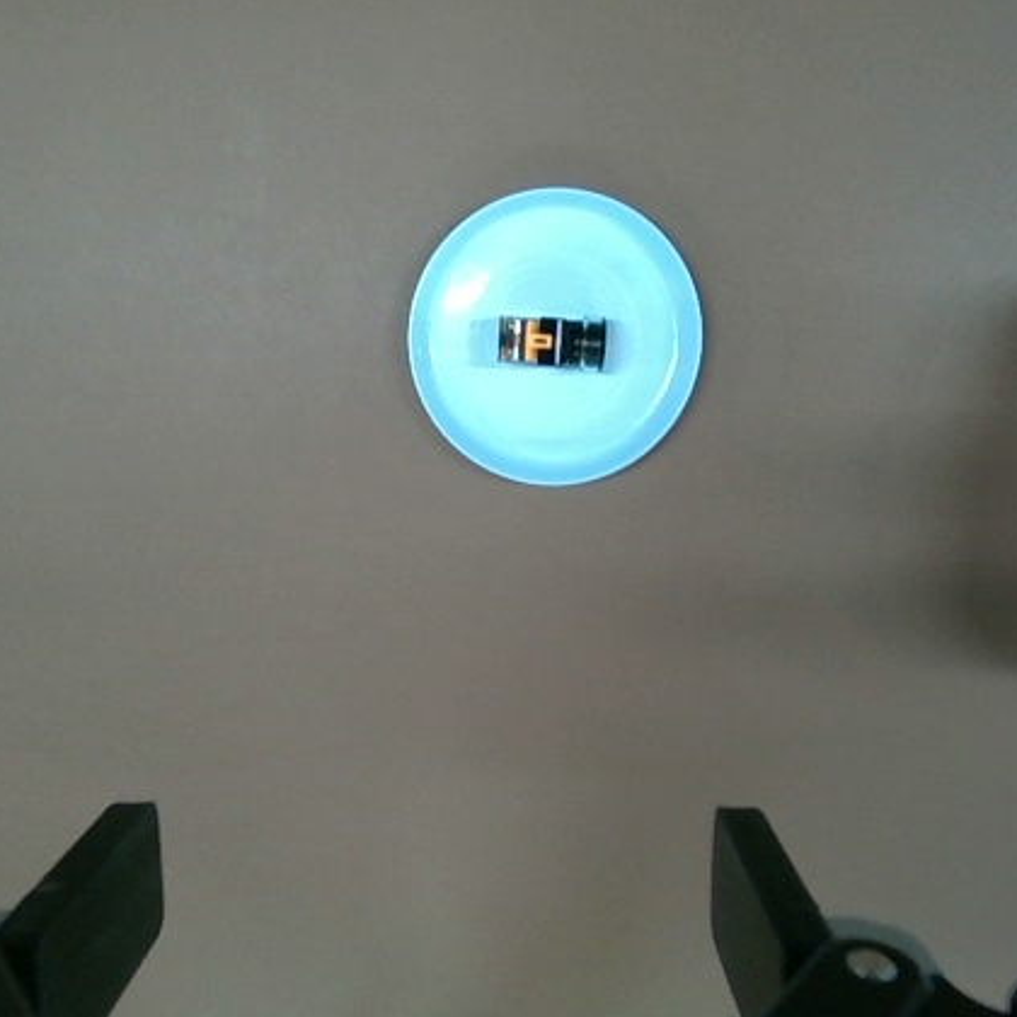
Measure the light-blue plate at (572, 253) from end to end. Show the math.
Real span: about 18.5 cm
Opposite edges: (555, 190), (555, 485)
Span in the image = 485 - 190 = 295 px
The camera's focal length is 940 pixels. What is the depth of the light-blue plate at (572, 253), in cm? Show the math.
Distance from the camera = focal length * real span / span in the image = 940 * 18.5 / 295 = 58.9 cm
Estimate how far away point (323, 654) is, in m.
0.66
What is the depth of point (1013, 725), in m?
0.63
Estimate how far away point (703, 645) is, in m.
0.64
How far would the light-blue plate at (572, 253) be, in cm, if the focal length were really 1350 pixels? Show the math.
Distance from the camera = focal length * real span / span in the image = 1350 * 18.5 / 295 = 84.7 cm
